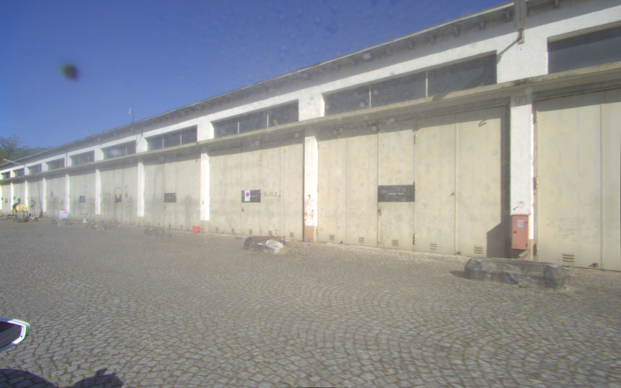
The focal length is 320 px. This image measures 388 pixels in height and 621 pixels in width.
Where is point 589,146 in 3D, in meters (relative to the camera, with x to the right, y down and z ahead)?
(5.79, -1.06, 6.59)

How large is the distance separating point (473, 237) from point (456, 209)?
0.77 metres

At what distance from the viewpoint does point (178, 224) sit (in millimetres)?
15841

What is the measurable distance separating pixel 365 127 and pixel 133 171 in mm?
15304

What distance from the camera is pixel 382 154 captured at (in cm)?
931

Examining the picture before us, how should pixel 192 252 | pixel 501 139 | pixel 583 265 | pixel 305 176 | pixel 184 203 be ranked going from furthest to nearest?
1. pixel 184 203
2. pixel 305 176
3. pixel 192 252
4. pixel 501 139
5. pixel 583 265

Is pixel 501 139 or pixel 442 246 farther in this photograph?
pixel 442 246

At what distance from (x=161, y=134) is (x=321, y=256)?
41.9 ft

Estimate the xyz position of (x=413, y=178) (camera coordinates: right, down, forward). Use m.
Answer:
(2.84, -0.56, 8.78)

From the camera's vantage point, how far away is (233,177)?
43.7 ft

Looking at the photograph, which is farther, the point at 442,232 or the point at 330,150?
the point at 330,150

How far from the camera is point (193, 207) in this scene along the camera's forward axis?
49.3 feet

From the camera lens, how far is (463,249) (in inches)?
314

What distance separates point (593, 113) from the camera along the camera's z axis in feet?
21.6

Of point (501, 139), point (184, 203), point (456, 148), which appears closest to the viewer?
point (501, 139)

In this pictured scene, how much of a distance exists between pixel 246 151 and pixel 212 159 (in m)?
2.29

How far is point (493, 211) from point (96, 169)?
24344mm

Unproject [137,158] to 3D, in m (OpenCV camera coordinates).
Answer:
(-9.93, -2.28, 18.25)

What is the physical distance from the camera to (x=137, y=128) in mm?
18215

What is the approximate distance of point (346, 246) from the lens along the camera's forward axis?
392 inches

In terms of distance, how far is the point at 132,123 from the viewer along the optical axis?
17.8m

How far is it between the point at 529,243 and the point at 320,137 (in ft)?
21.3

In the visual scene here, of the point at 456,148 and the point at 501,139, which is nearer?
the point at 501,139
